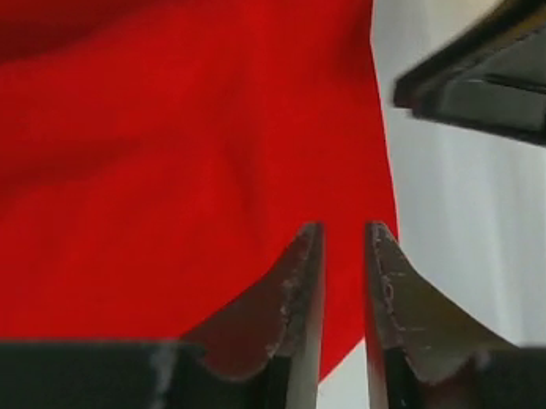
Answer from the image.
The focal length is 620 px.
1. which one closer to camera, point <82, 145> or point <526, 81>? Format: JSON
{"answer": "point <82, 145>"}
2. Depth reading at point <337, 90> (cm)? Format: JSON
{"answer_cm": 31.2}
3. What distance is point <323, 2> from the camera at (cm)? Format: JSON
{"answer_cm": 29.9}
4. I want to know how far point <526, 81> is from point <82, 145>. In cm, please. Format: JSON
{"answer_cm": 18.7}
